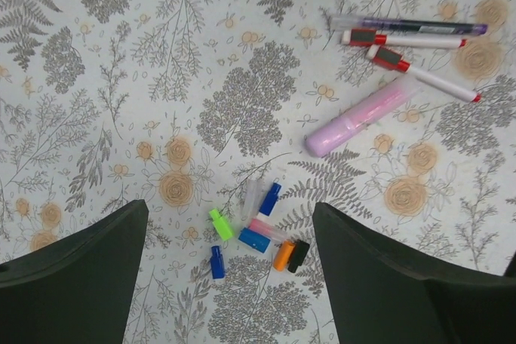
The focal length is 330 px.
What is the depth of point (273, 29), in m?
0.333
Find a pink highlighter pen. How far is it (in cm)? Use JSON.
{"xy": [402, 89], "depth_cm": 30.4}
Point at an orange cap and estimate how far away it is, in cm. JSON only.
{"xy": [287, 249], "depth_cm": 33.3}
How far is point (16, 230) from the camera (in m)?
0.393
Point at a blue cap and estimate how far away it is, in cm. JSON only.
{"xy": [255, 240], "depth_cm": 33.4}
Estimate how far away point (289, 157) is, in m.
0.338
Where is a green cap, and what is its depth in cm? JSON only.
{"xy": [222, 226], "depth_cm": 34.0}
